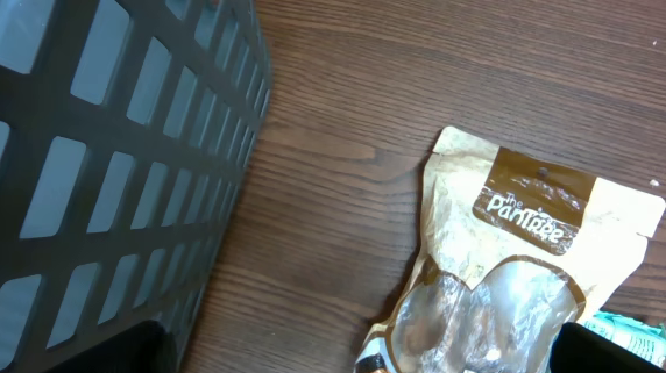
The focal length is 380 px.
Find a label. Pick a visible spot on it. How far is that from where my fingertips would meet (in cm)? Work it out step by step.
Where the fingertips would meet: at (346, 343), depth ≈ 9.5 cm
Label: at (533, 196), depth ≈ 26.2 cm
Ahead = object depth - fingertip depth = 26.2 - 9.5 = 16.7 cm
Right of the fingertips ≈ 12.8 cm
Down from the fingertips ≈ -4.3 cm
Distance = sqrt(ahead^2 + right^2 + down^2) = sqrt(16.7^2 + 12.8^2 + (-4.3)^2) = 21.5 cm
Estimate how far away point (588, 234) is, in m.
0.256
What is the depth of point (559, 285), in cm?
25.9
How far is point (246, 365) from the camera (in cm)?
30.2
